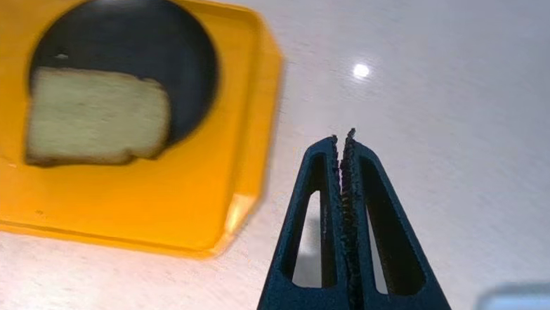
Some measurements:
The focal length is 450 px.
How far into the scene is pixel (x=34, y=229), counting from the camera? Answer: 45.3 cm or so.
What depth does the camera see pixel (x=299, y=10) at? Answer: Around 57.8 cm.
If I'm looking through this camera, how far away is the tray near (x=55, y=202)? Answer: Somewhere near 46.9 cm.
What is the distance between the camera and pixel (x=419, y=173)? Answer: Somewhere near 51.1 cm.
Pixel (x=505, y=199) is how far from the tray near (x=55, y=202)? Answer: ~49.0 cm
